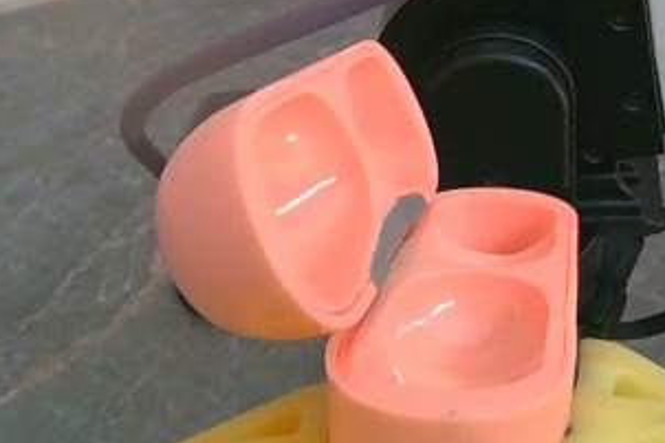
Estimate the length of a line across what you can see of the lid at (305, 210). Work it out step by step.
True size: about 2.1 cm
Endpoints: (251, 96), (357, 321)
Size in the image = sqrt((357 - 251)^2 + (321 - 96)^2) = 249 px
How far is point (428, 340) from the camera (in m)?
0.079
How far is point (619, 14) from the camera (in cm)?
18.6
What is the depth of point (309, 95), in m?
0.085
